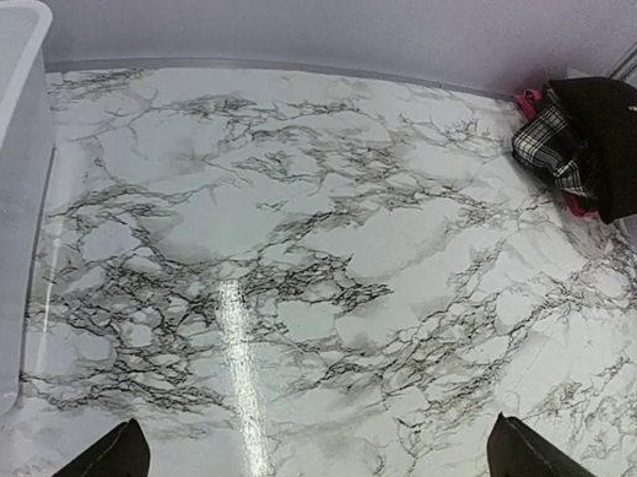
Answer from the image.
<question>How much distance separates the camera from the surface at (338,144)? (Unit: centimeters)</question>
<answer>50.0 cm</answer>
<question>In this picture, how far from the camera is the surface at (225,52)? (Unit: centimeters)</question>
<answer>51.1 cm</answer>
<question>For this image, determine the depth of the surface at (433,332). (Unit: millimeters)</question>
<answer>424 mm</answer>
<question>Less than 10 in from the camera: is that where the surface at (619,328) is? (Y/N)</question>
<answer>N</answer>
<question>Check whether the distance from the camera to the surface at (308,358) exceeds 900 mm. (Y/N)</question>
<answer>N</answer>
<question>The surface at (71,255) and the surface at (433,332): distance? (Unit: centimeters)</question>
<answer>37.6 cm</answer>
